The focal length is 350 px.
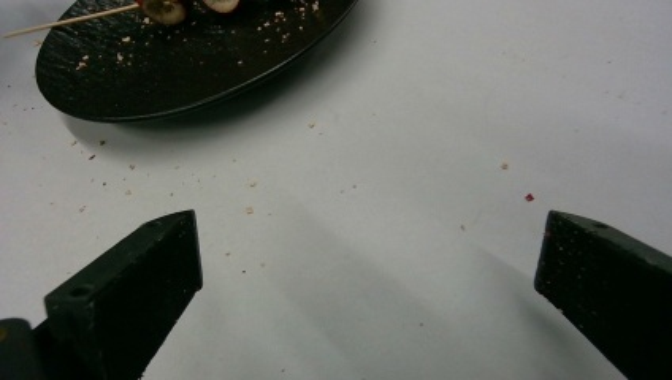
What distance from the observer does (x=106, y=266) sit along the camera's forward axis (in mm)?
62

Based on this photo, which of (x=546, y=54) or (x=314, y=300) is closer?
(x=314, y=300)

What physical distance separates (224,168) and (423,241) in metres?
0.096

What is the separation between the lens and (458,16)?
187mm

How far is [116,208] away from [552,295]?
17.3 cm

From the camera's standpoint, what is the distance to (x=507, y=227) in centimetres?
11.9

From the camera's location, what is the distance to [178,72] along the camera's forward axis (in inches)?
7.49

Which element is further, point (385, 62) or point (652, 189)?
point (385, 62)

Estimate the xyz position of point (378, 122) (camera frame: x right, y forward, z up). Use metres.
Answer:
(0.020, 0.157, 0.030)

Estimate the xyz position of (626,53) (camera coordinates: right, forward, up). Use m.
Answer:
(0.129, 0.151, 0.060)

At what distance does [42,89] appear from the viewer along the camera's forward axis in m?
0.186

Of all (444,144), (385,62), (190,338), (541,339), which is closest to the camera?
(541,339)

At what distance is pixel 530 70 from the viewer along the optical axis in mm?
156

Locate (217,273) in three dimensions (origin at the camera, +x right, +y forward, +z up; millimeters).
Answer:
(-45, 131, -32)

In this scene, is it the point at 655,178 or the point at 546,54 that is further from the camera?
the point at 546,54

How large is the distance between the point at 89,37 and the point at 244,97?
5.05 inches

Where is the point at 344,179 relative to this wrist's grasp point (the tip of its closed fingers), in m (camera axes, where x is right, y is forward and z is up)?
(-0.005, 0.031, 0.011)

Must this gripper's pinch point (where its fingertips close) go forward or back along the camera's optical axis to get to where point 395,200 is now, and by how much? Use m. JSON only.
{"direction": "forward", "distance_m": 0.021}

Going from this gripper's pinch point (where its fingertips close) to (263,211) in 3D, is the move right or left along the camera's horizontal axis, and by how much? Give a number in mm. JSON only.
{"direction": "left", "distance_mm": 38}

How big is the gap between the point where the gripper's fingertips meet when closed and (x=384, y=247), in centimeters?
2.0

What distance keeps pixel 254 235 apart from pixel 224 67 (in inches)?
3.86

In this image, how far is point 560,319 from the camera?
3.98 inches

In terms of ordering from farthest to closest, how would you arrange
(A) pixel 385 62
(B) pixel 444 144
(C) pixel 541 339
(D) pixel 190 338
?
(A) pixel 385 62
(B) pixel 444 144
(D) pixel 190 338
(C) pixel 541 339

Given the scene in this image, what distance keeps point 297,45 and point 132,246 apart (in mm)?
130

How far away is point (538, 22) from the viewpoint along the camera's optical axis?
0.172 m

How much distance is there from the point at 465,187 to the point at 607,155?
5.3 cm

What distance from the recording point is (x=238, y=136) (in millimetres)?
169
